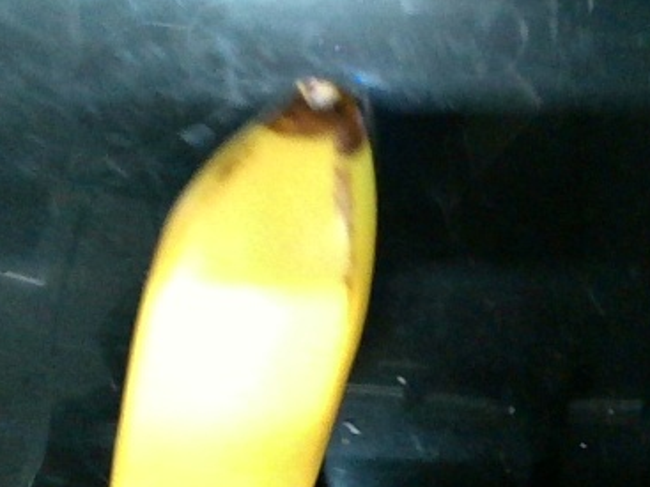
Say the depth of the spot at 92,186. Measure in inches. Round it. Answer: Around 5 inches.
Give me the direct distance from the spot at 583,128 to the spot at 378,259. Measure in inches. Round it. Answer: Estimated: 2 inches.
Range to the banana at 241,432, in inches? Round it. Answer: Looks like 5 inches.
